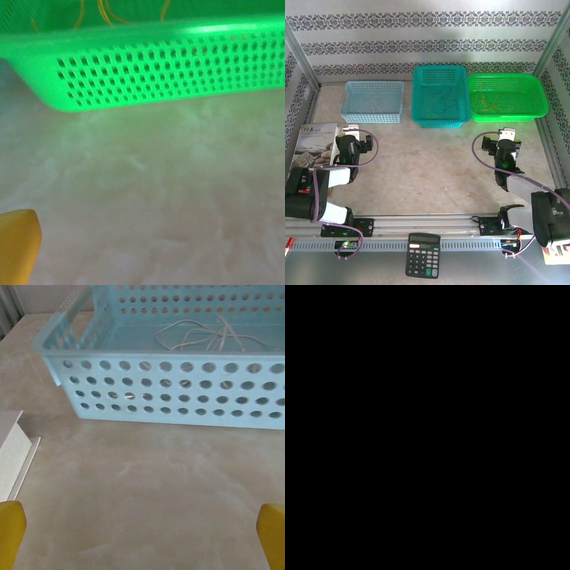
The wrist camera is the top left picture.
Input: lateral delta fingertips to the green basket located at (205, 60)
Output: Right by 1.6 centimeters.
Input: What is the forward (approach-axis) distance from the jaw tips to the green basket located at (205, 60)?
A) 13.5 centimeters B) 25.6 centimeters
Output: A
